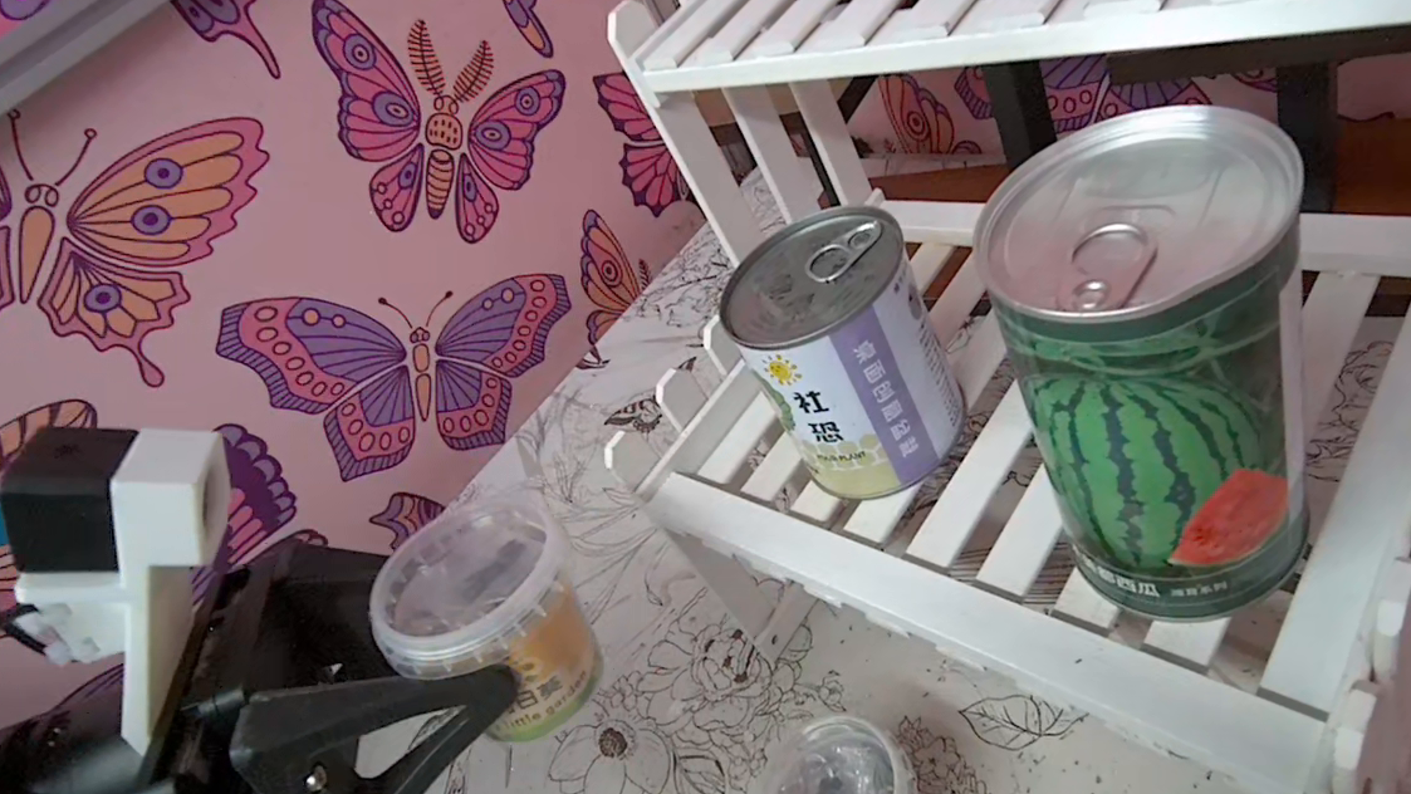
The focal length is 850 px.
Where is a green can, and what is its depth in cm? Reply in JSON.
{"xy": [1136, 240], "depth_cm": 20.2}
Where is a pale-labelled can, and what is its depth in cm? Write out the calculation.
Pixel: (826, 319)
Edge pixels: (791, 225), (892, 492)
Size in the image = √((892 − 791)² + (492 − 225)²) = 285 px
Actual size ≈ 10.8 cm
Distance = focal length × actual size / size in the image = 850 × 10.8 / 285 = 32.2 cm
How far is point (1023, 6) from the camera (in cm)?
23.0
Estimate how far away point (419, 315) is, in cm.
75.8
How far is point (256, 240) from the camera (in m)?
0.661
